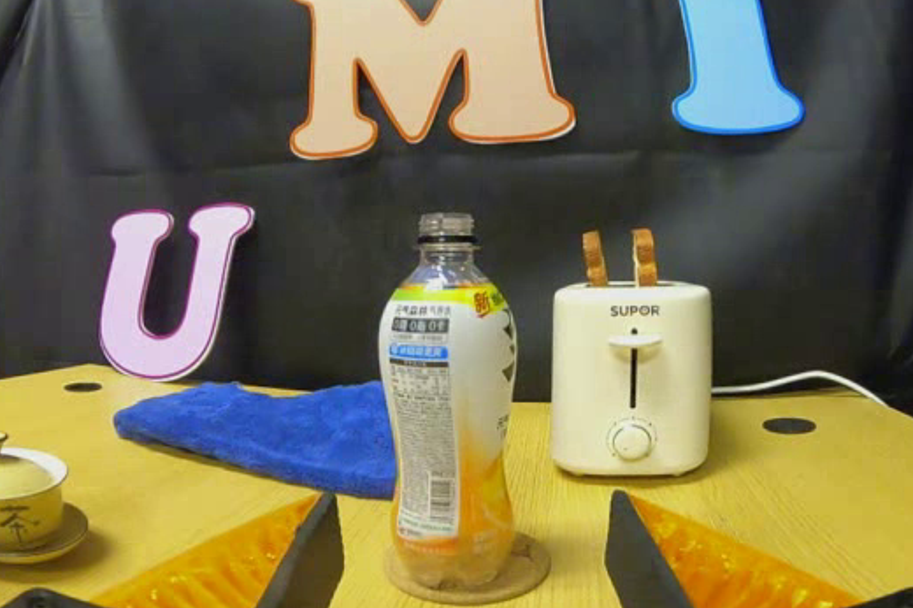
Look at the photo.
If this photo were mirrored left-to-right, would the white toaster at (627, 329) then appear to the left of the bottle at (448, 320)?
yes
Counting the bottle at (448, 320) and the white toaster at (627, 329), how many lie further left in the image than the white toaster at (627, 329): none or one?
one
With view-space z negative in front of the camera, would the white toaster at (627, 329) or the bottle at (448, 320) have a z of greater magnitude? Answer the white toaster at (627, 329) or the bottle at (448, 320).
the white toaster
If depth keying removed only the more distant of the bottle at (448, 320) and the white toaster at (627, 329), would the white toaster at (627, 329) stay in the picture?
no
